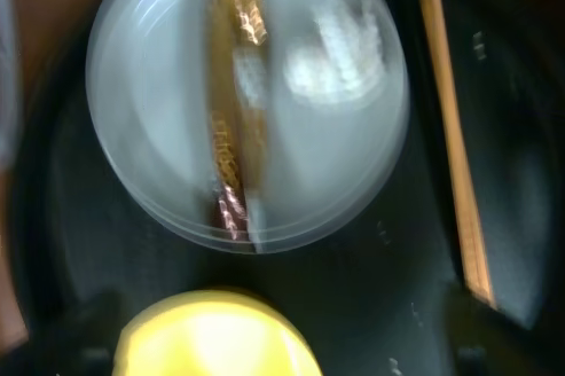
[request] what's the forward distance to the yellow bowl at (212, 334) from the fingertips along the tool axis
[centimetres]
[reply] Approx. 8.1 centimetres.
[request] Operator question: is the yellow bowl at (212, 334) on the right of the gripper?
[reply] No.
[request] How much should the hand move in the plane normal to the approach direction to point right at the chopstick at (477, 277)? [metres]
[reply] Right: 0.121 metres; down: 0.091 metres.
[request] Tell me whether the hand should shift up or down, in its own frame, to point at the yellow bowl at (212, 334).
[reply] Down.
